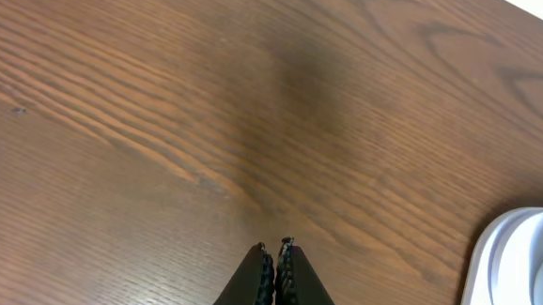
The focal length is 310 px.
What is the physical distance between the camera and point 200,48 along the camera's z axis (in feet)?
0.963

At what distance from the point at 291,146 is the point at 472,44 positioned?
25.4 centimetres

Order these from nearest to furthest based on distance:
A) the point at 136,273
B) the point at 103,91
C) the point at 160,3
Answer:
the point at 136,273 < the point at 103,91 < the point at 160,3

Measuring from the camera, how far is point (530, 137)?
0.331 meters

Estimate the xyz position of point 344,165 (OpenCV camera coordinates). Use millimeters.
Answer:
(69, 13, 288)

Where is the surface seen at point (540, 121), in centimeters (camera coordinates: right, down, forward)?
(30.7, -3.5, 33.8)

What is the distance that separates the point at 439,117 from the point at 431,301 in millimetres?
182

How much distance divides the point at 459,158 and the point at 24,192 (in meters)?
0.396

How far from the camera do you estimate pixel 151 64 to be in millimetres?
282

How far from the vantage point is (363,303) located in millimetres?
262

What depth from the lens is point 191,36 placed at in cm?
29.5

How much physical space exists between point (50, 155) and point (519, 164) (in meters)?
0.453

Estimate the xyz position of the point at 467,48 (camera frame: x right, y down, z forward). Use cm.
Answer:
(22.5, -12.0, 34.5)

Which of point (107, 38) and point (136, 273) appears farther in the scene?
point (107, 38)

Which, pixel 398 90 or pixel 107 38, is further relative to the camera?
pixel 398 90

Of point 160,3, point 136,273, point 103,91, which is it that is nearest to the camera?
point 136,273

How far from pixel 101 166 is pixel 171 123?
67mm

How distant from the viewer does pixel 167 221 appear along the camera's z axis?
0.253 meters

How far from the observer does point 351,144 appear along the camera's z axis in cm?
29.5

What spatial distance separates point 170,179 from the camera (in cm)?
26.1

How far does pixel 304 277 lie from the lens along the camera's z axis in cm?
7.4

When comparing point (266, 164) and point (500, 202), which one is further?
point (500, 202)

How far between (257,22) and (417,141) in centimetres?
20.2
